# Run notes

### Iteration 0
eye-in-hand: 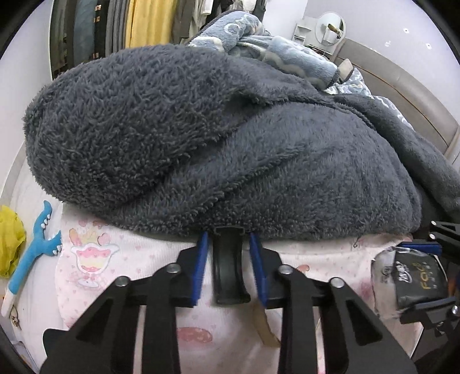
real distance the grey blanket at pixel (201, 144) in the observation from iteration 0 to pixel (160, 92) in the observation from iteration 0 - 0.037 metres

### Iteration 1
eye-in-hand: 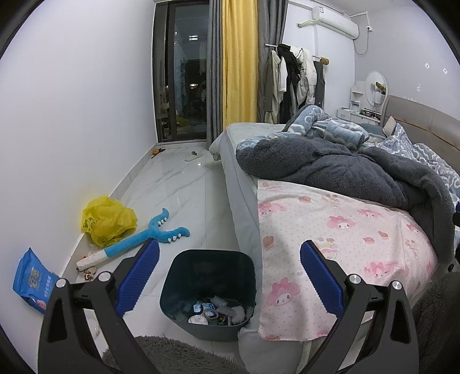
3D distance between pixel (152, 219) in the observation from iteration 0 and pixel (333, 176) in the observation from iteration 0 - 0.134 metres
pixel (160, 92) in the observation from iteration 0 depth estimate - 0.076 metres
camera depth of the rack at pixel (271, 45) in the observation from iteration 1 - 1.526 metres
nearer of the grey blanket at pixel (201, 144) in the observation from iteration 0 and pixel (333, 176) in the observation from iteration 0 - the grey blanket at pixel (201, 144) in the observation from iteration 0
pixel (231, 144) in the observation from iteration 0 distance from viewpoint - 0.109 metres
